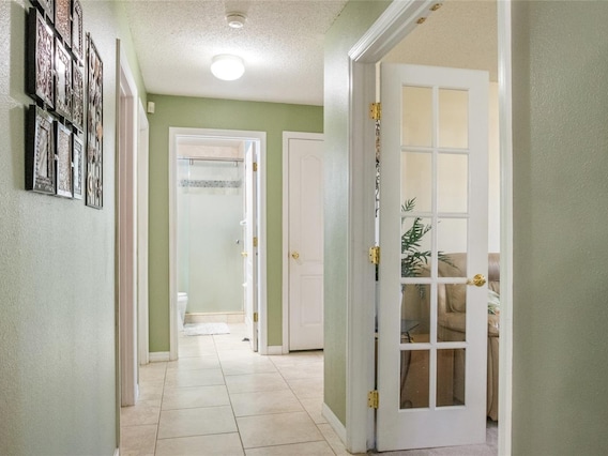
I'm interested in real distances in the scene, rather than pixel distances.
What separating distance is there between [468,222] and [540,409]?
59.2 inches

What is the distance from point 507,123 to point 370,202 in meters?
1.23

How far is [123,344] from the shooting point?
10.5 feet

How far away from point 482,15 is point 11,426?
9.25ft

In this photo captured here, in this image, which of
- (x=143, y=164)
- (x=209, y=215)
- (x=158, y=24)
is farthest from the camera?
(x=209, y=215)

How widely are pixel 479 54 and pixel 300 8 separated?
132 cm

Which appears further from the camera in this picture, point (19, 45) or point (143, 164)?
point (143, 164)

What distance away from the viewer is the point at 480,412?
2.59 m

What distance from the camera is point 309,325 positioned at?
186 inches

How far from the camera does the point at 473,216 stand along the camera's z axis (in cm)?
256

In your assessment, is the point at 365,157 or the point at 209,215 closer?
the point at 365,157

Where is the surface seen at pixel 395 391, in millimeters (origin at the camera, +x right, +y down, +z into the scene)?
(476, 849, 2481)

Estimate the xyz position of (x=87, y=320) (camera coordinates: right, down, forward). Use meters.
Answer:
(-0.76, 0.33, 1.71)

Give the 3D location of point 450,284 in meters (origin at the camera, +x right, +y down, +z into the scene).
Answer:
(0.79, 0.30, 2.56)

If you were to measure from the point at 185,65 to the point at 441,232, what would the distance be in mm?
2303

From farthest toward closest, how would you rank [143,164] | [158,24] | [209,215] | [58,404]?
1. [209,215]
2. [143,164]
3. [158,24]
4. [58,404]

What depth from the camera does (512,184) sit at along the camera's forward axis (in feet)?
4.16

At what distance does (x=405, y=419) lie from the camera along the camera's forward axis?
98.3 inches

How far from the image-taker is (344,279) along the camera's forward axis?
267 cm

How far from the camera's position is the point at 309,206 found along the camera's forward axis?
4.72 m

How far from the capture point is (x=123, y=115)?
3.19m

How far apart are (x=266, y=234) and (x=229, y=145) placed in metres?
2.18

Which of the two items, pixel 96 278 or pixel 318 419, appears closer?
pixel 96 278
